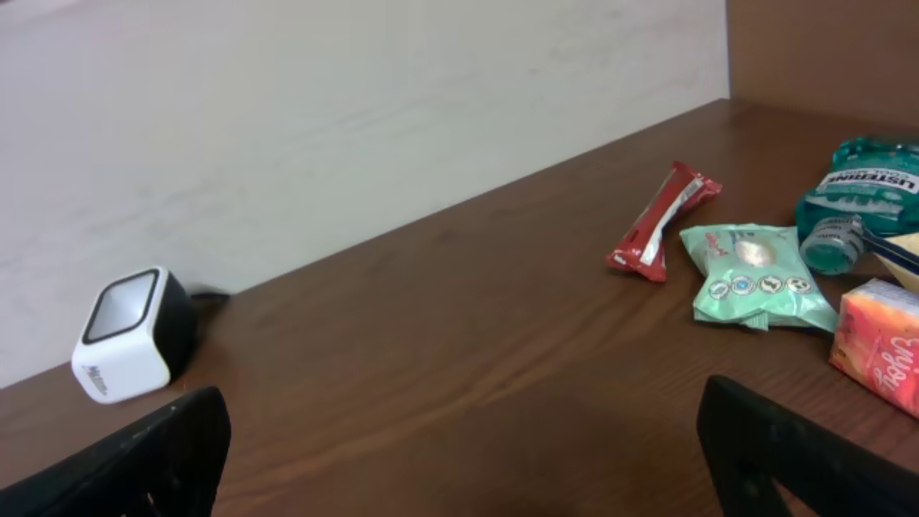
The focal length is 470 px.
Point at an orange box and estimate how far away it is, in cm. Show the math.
Position in the image: (896, 345)
Edges: (874, 279), (874, 392)
Size in pixels = 392 - 279 = 113 px
Actual size ≈ 5.9 cm
Depth = focal length * actual size / size in pixels = 470 * 5.9 / 113 = 24.5 cm
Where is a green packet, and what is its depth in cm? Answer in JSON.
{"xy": [754, 276], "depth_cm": 30.0}
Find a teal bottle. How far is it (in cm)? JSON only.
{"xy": [862, 201], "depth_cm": 32.5}
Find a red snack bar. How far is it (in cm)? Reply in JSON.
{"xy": [661, 217], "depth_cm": 39.3}
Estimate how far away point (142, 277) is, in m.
0.501
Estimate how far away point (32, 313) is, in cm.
54.3
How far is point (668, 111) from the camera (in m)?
0.630
